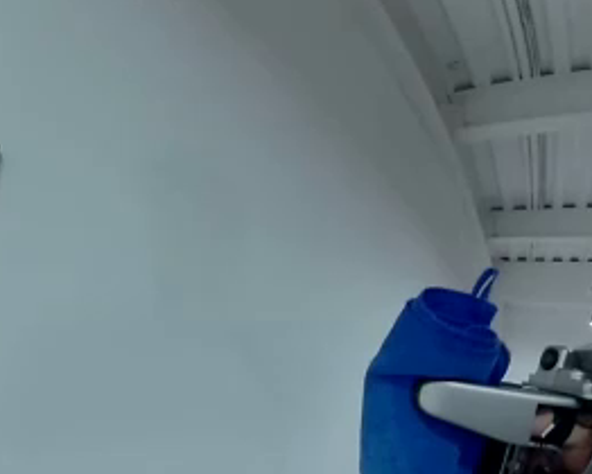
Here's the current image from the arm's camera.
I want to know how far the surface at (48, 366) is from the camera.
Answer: I'd estimate 0.341 metres.
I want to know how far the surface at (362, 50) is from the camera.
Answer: I'd estimate 1.395 metres.
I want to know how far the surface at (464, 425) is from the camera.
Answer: I'd estimate 0.198 metres.
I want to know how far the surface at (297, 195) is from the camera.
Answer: I'd estimate 0.852 metres.
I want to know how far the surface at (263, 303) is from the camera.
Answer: I'd estimate 0.701 metres.
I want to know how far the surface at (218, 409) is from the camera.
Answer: I'd estimate 0.561 metres.
